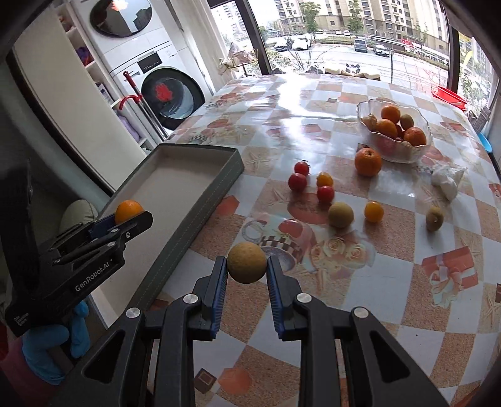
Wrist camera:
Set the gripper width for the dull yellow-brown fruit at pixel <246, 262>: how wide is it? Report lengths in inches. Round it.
It measures about 1 in.

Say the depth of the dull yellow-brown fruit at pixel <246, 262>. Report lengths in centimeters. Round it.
I'd say 11 cm.

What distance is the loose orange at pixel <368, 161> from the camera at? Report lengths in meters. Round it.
Depth: 0.19 m.

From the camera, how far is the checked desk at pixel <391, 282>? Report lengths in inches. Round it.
Somewhere near 5 in.

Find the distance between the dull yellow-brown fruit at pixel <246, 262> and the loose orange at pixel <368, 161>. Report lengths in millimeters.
Close to 188 mm.

